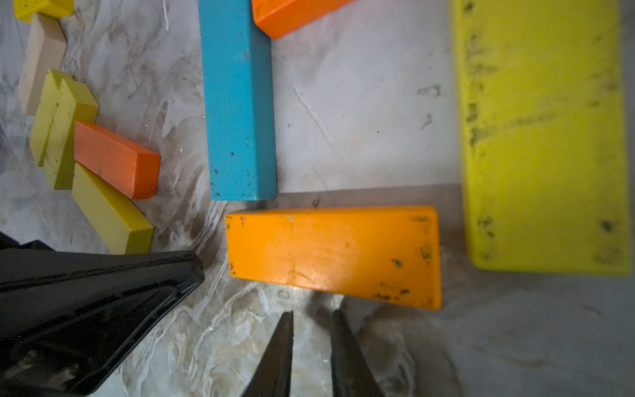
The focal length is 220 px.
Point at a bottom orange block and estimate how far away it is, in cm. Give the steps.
Pixel: (333, 255)
Opposite edges: (332, 208), (333, 292)
Apparent size = √((333 − 332)² + (292 − 208)²) = 84 px
Actual size ≈ 2.8 cm
Depth = focal length × actual size ÷ apparent size = 220 × 2.8 ÷ 84 = 7.3 cm
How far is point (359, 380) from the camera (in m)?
0.061
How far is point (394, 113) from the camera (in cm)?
8.0
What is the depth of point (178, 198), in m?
0.140
